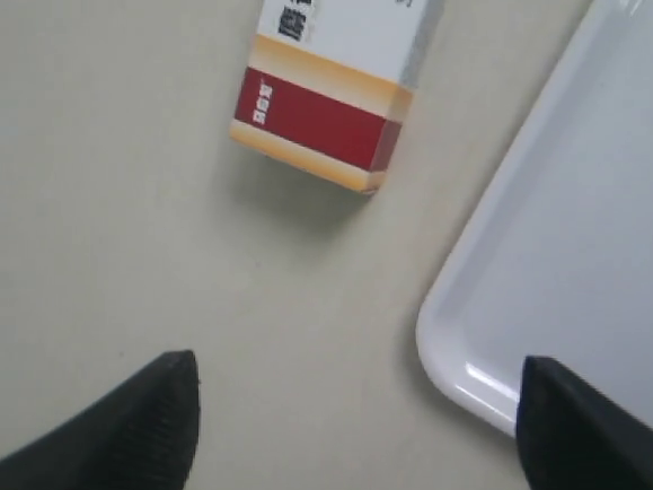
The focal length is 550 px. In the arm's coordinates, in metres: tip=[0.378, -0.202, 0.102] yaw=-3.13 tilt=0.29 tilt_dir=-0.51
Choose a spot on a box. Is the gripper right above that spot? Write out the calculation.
Box: pixel (329, 84)
Spot straight below the gripper: (433, 261)
Error right in the image ~ -0.038 m
Error up in the image ~ 0.070 m
Image right, in the arm's axes = (cos(yaw), sin(yaw)) = (cos(-3.13), sin(-3.13)) = (-1.000, -0.012)
Image up, in the arm's axes = (-sin(yaw), cos(yaw)) = (0.012, -1.000)
Move = error right * image right + error up * image up = -0.038 * (-1.000, -0.012) + 0.070 * (0.012, -1.000) = (0.039, -0.070) m
New position = tip + move = (0.378, -0.202) + (0.039, -0.070) = (0.417, -0.272) m
Length of the move = sqrt(0.039**2 + (-0.070)**2) = 0.080 m
Lined up (within 0.02 m)? 0.080 >= 0.02, so no
